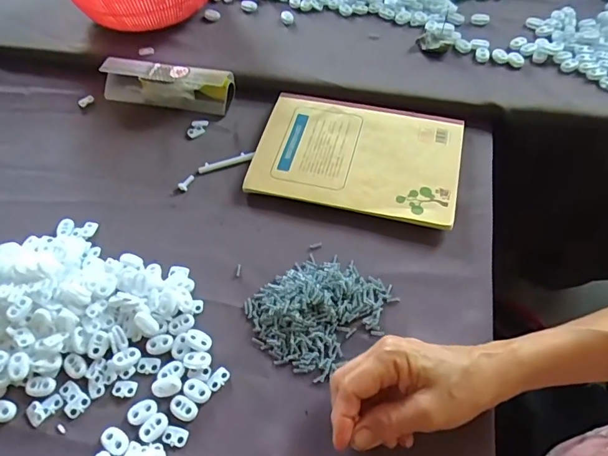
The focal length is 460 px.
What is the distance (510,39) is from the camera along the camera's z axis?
57.4 centimetres

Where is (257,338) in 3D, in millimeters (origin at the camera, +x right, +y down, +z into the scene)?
(-39, 93, 385)

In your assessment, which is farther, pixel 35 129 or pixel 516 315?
pixel 516 315

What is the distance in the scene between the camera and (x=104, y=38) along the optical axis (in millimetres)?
597

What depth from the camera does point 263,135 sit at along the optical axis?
51.3cm

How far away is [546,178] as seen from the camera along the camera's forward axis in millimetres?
577

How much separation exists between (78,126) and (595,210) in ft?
2.206

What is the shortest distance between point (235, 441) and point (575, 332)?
25.5 cm

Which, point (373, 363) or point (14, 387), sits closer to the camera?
point (373, 363)

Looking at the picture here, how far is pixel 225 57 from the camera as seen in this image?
1.898 ft

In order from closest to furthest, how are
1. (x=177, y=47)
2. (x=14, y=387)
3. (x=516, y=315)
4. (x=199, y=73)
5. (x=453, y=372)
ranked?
(x=453, y=372)
(x=14, y=387)
(x=199, y=73)
(x=177, y=47)
(x=516, y=315)

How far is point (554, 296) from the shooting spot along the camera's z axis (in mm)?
918

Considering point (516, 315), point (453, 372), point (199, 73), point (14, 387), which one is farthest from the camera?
point (516, 315)

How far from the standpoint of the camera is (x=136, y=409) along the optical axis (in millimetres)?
356

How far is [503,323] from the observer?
38.30 inches

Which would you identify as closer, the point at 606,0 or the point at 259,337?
the point at 259,337

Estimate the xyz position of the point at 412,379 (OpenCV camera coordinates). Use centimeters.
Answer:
(7.1, 10.0, 30.0)

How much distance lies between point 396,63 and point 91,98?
37.8 centimetres

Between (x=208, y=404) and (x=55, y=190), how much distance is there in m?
0.294

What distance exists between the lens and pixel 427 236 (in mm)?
432

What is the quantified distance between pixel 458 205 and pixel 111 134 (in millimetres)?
395

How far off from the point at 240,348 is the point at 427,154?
0.270 metres

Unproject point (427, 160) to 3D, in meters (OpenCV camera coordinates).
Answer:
(0.127, -0.069, 0.469)
